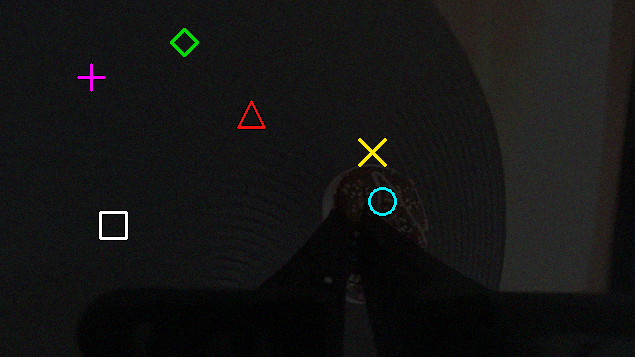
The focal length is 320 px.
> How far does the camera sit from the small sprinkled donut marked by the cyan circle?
About 110 millimetres
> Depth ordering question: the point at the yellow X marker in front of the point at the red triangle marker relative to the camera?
No
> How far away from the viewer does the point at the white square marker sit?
About 112 millimetres
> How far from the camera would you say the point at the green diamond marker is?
About 115 millimetres
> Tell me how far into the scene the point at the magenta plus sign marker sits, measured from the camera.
About 106 millimetres
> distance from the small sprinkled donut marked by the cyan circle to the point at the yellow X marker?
About 45 millimetres
